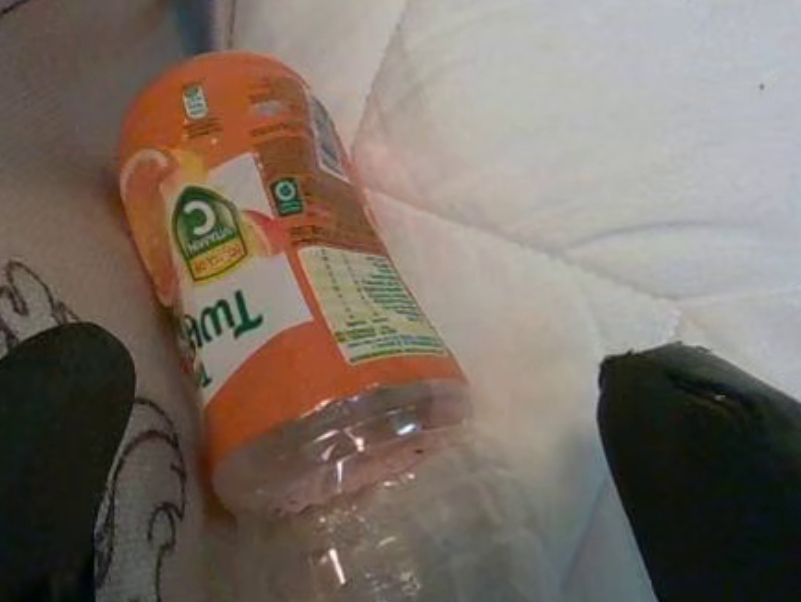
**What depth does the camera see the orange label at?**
12.8 centimeters

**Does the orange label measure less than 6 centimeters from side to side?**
Yes

